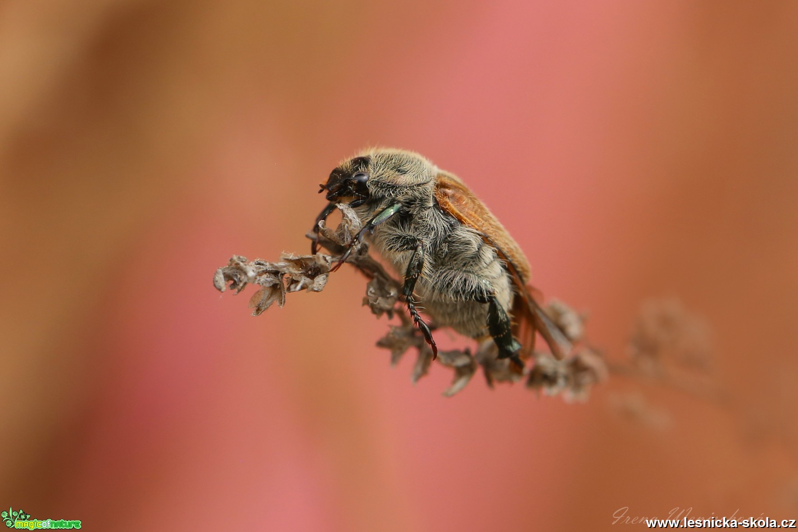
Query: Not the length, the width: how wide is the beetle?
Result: 5 millimetres
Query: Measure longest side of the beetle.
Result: 13 millimetres
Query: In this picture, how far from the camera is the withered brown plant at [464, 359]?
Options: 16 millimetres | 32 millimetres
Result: 32 millimetres
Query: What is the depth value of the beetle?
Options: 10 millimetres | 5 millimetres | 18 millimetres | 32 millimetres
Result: 32 millimetres
